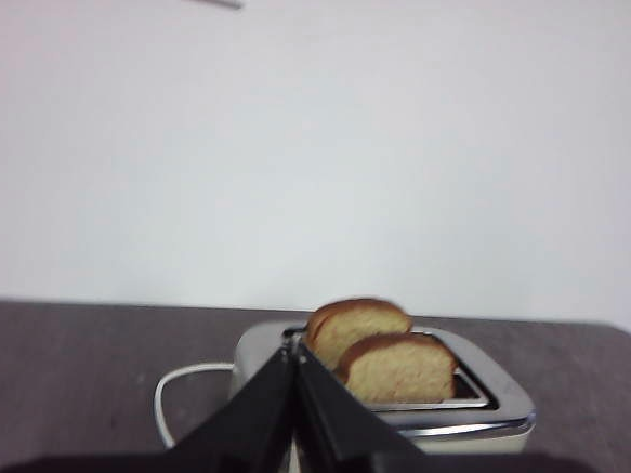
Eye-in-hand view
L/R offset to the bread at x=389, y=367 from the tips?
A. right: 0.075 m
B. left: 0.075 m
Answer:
A.
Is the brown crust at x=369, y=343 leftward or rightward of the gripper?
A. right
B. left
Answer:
A.
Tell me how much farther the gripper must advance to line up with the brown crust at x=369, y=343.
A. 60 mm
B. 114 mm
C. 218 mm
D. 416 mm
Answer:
C.
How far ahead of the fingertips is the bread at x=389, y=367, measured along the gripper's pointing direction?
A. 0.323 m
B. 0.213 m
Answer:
B.
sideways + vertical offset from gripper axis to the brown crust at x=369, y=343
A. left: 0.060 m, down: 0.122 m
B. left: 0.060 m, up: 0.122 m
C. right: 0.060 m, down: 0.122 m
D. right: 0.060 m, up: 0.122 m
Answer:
C.
